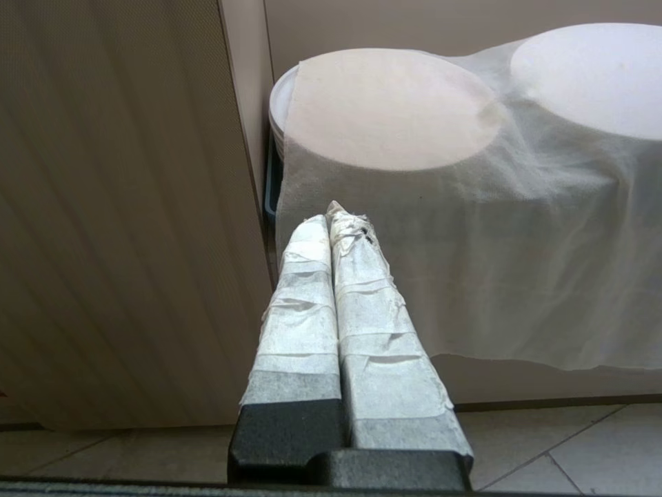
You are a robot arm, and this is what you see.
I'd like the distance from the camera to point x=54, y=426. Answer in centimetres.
Point x=54, y=426 sits 67.1cm from the camera.
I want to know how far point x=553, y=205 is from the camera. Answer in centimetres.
In camera coordinates, point x=553, y=205 has a depth of 42.8cm.
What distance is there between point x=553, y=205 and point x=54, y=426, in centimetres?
Point x=553, y=205 and point x=54, y=426 sit about 76.9cm from each other.
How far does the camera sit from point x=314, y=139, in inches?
In camera coordinates, point x=314, y=139 has a depth of 16.8in.
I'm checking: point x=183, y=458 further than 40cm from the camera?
Yes.
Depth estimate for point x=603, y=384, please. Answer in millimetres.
Seen from the camera, point x=603, y=384 lies at a depth of 684mm.
